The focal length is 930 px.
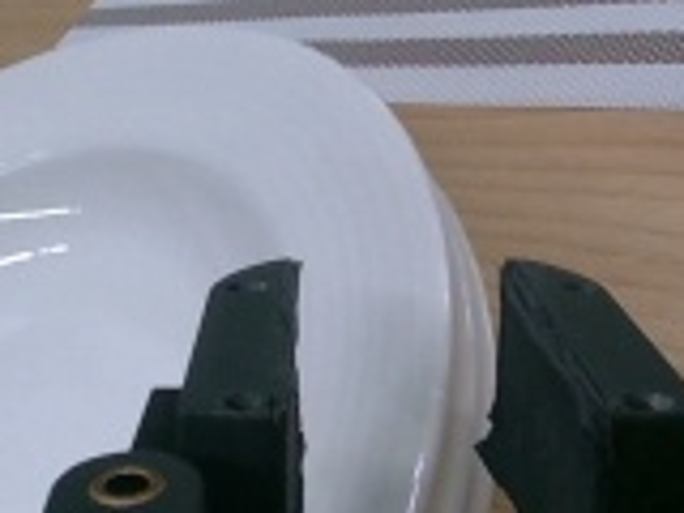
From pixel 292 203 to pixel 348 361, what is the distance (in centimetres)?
5.1

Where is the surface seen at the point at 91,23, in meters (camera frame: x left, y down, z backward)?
(0.098, -0.091, -0.363)

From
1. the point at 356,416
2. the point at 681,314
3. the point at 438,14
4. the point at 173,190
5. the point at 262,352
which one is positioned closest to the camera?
the point at 262,352

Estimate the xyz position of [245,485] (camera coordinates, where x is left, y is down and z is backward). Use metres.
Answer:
(0.008, 0.018, -0.073)

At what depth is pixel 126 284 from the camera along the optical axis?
212 millimetres

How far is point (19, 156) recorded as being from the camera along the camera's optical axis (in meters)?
0.220

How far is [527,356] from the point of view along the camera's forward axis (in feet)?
0.292

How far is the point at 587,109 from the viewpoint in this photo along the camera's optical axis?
0.217m

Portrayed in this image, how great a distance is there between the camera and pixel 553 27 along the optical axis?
0.241 meters

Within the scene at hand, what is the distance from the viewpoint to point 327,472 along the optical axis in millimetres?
105

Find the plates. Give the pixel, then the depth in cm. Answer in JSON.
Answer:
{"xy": [40, 305], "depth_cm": 22.2}

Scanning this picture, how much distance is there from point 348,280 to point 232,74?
0.074m

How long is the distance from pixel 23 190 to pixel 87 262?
0.024 meters

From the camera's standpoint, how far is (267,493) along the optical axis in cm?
7.3

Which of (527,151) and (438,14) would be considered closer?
(527,151)

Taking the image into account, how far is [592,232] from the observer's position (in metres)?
0.194

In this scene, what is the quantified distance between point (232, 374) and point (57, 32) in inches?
12.82

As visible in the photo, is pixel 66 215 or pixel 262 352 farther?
pixel 66 215
